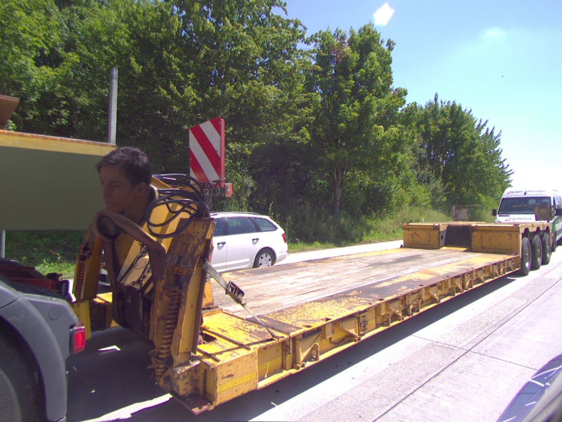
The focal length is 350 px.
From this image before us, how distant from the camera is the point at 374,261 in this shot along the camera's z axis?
653 cm

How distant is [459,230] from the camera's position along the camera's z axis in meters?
9.64

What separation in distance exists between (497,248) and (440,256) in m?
2.24

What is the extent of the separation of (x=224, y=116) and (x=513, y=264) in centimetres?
771

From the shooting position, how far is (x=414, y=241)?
32.6 feet

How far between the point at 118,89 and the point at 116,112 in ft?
0.50

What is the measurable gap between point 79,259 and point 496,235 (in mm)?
8736

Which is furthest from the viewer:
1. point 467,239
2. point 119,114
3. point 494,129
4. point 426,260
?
point 494,129

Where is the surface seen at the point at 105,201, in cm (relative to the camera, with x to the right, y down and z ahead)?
(-98, -5, 188)

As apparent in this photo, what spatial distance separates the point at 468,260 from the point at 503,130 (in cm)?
4023

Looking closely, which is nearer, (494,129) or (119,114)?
(119,114)

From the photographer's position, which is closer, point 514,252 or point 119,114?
point 119,114

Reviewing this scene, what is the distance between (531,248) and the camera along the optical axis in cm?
932

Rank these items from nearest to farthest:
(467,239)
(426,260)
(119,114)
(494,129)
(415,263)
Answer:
(119,114), (415,263), (426,260), (467,239), (494,129)

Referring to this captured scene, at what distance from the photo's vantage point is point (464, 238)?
9.58m

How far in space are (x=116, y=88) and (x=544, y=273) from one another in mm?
10023

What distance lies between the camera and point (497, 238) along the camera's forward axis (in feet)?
28.0

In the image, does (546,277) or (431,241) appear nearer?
(546,277)

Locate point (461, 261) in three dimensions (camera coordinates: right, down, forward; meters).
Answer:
(3.26, 0.89, 6.58)

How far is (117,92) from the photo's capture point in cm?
233

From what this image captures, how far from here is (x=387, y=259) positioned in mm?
6975

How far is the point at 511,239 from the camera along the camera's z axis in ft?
27.5

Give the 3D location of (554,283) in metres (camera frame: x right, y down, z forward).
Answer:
(5.59, 1.42, 7.55)
